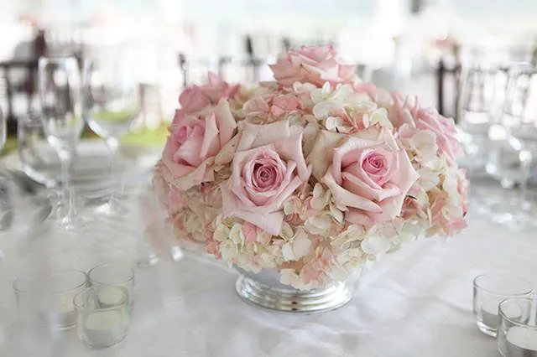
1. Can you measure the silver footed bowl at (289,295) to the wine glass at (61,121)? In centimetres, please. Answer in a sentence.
Taking depth into account, the silver footed bowl at (289,295) and the wine glass at (61,121) are 58.0 centimetres apart.
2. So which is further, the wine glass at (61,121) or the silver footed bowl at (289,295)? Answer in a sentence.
Of the pair the wine glass at (61,121) and the silver footed bowl at (289,295), the one farther out is the wine glass.
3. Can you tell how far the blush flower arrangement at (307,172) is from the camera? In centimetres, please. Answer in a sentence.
In this image, the depth of the blush flower arrangement at (307,172) is roughly 89.7 centimetres.
